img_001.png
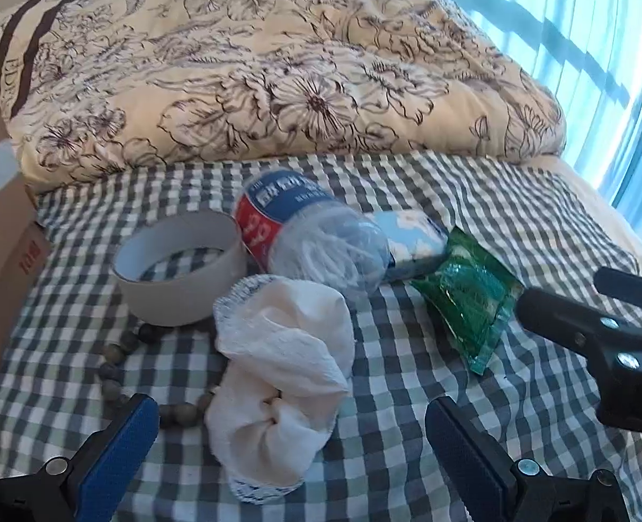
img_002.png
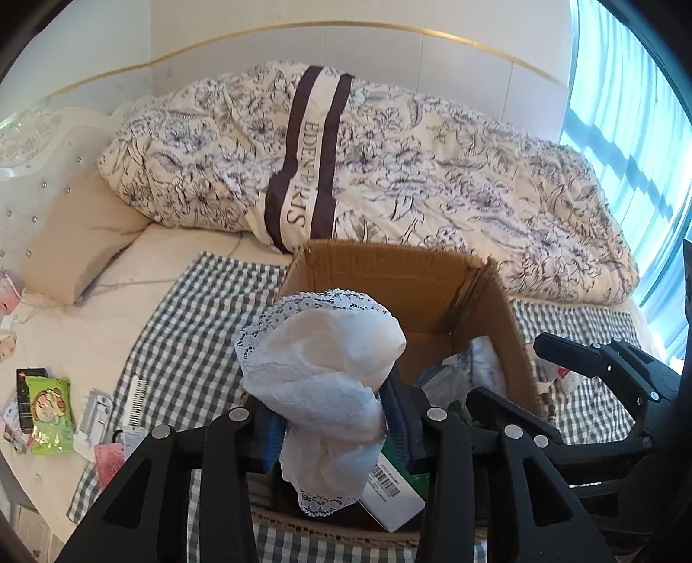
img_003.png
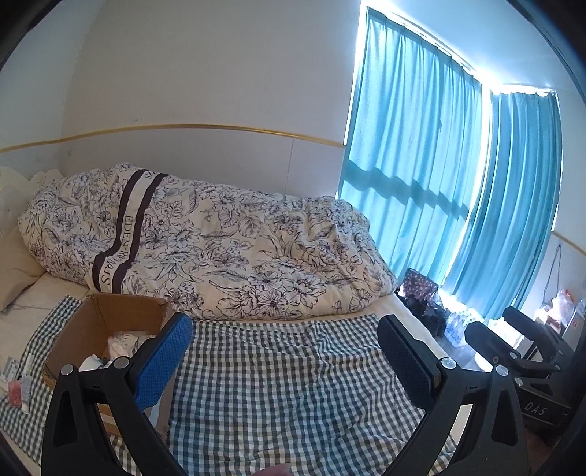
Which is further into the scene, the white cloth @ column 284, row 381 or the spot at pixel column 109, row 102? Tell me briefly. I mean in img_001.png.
the spot at pixel column 109, row 102

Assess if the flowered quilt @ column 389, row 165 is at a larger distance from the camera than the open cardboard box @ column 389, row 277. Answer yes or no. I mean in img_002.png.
Yes

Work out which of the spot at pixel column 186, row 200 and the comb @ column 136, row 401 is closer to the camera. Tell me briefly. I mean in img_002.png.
The comb @ column 136, row 401.

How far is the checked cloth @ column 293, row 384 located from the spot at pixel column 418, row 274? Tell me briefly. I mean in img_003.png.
About 1.856 m, straight-line.

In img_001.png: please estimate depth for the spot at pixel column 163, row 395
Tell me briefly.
The spot at pixel column 163, row 395 sits about 0.138 m away.

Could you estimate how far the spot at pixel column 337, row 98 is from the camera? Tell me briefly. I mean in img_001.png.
Roughly 0.310 m from the viewpoint.

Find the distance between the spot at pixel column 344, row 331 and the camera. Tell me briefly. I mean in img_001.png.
Looks like 0.142 m.

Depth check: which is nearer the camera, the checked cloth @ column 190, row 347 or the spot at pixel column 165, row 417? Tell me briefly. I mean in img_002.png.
That's the spot at pixel column 165, row 417.

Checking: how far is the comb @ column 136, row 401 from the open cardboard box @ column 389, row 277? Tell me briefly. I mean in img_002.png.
Looks like 0.379 m.

